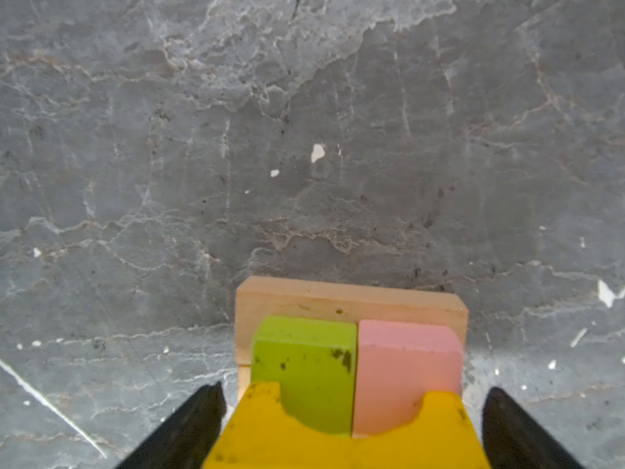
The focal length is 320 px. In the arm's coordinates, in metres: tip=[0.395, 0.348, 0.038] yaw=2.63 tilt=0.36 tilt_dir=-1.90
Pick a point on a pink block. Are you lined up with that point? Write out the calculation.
Pink block: at (408, 356)
Spot straight below the gripper: (350, 400)
Offset right in the image ≈ 0.016 m
Offset up in the image ≈ 0.017 m
Image right, in the arm's axes = (cos(yaw), sin(yaw)) = (cos(2.63), sin(2.63)) = (-0.872, 0.490)
Image up, in the arm's axes = (-sin(yaw), cos(yaw)) = (-0.490, -0.872)
Move = offset right * image right + offset up * image up = 0.016 * (-0.872, 0.490) + 0.017 * (-0.490, -0.872) = (-0.022, -0.007) m
Target = tip + move = (0.395, 0.348) + (-0.022, -0.007) = (0.373, 0.341) m
Distance to move = sqrt((-0.022)^2 + (-0.007)^2) = 0.023 m
Lined up (within 0.02 m)? 0.023 >= 0.02, so no
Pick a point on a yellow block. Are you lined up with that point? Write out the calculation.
Yellow block: at (272, 460)
Spot straight below the gripper: (350, 400)
Offset right in the image ≈ -0.014 m
Offset up in the image ≈ 0.009 m (measured in the arm's xy plane; from this camera angle, the point appears below the landing spot)
Image right, in the arm's axes = (cos(yaw), sin(yaw)) = (cos(2.63), sin(2.63)) = (-0.872, 0.490)
Image up, in the arm's axes = (-sin(yaw), cos(yaw)) = (-0.490, -0.872)
Move = offset right * image right + offset up * image up = -0.014 * (-0.872, 0.490) + 0.009 * (-0.490, -0.872) = (0.008, -0.015) m
Target = tip + move = (0.395, 0.348) + (0.008, -0.015) = (0.403, 0.333) m
Distance to move = sqrt(0.008^2 + (-0.015)^2) = 0.017 m
Lined up (within 0.02 m)? 0.017 < 0.02, so yes
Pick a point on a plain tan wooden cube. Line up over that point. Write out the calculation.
Plain tan wooden cube: at (266, 296)
Spot straight below the gripper: (350, 400)
Offset right in the image ≈ -0.029 m
Offset up in the image ≈ 0.026 m
Image right, in the arm's axes = (cos(yaw), sin(yaw)) = (cos(2.63), sin(2.63)) = (-0.872, 0.490)
Image up, in the arm's axes = (-sin(yaw), cos(yaw)) = (-0.490, -0.872)
Move = offset right * image right + offset up * image up = -0.029 * (-0.872, 0.490) + 0.026 * (-0.490, -0.872) = (0.013, -0.037) m
Target = tip + move = (0.395, 0.348) + (0.013, -0.037) = (0.408, 0.311) m
Distance to move = sqrt(0.013^2 + (-0.037)^2) = 0.039 m
Lined up to begin with (within 0.02 m)? 0.039 >= 0.02, so no
